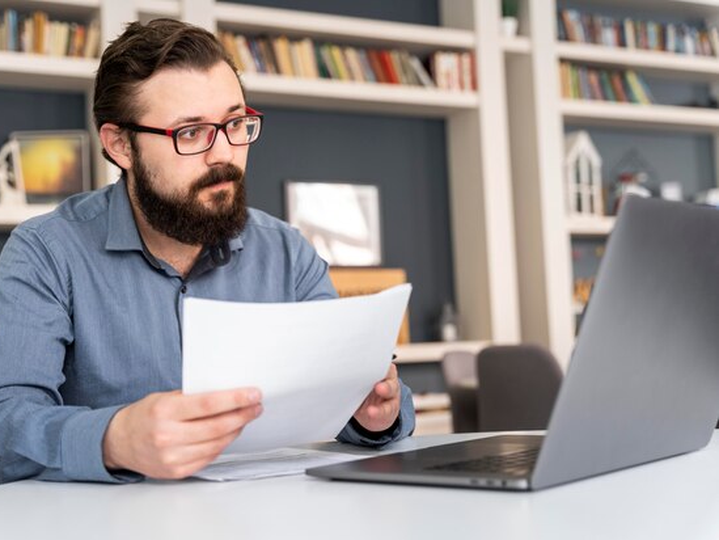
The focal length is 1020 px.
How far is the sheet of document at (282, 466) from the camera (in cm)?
129.9
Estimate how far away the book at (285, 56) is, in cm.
485.9
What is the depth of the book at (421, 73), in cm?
521.5
